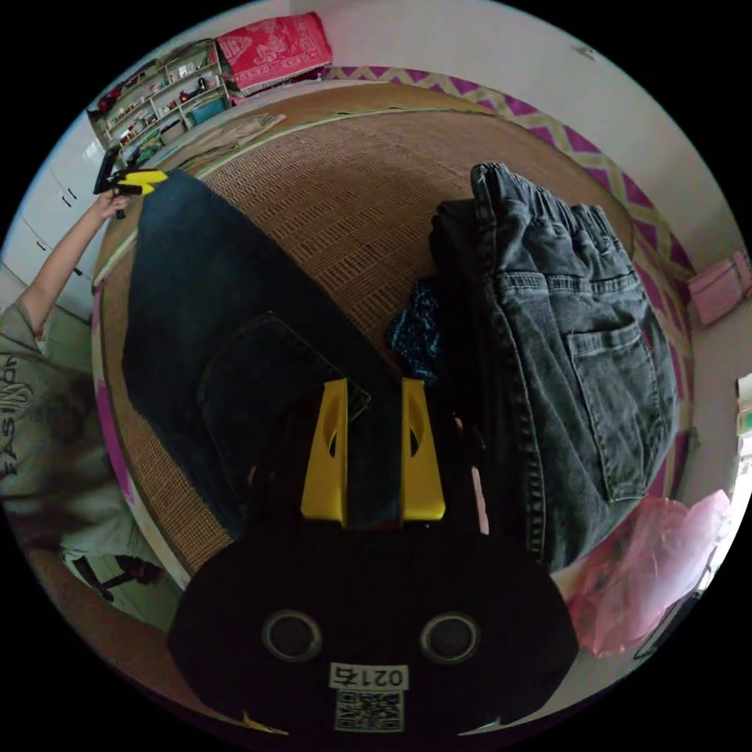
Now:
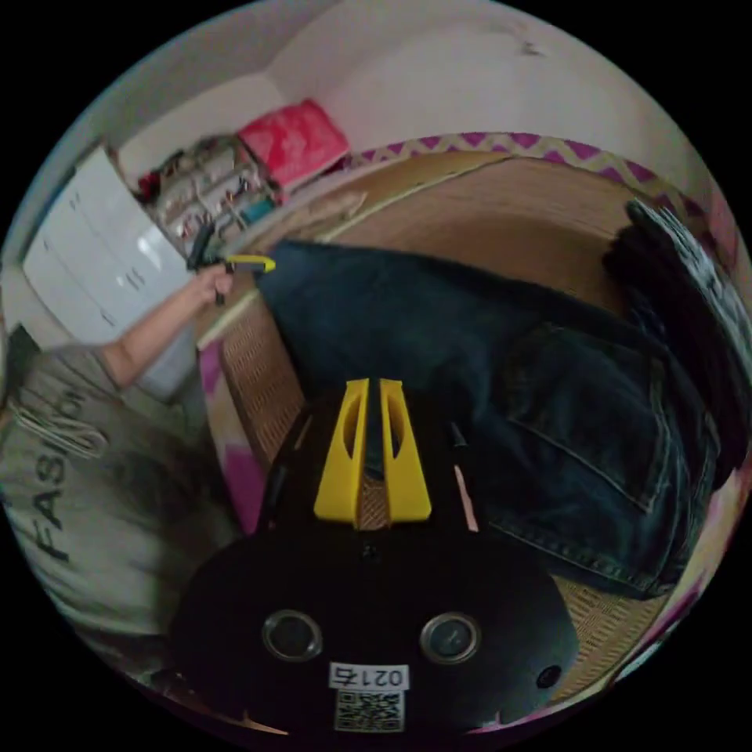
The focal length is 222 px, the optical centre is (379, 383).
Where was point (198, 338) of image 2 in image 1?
[96, 273]
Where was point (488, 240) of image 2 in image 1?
[338, 184]
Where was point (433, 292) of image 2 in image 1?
[231, 249]
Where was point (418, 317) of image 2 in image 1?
[207, 277]
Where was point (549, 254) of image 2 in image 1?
[403, 206]
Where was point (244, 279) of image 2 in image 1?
[138, 213]
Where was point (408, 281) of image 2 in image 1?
[222, 234]
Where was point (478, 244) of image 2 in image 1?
[323, 188]
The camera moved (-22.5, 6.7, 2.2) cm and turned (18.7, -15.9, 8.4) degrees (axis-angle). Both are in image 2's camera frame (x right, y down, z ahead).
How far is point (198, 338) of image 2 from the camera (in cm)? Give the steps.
Match in image 1: (96, 273)
Lens distortion: too large to triangulate
Estimated depth ≈ 49.3 cm
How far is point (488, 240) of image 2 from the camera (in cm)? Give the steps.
Match in image 1: (338, 184)
Lens distortion: too large to triangulate
Estimated depth ≈ 34.9 cm
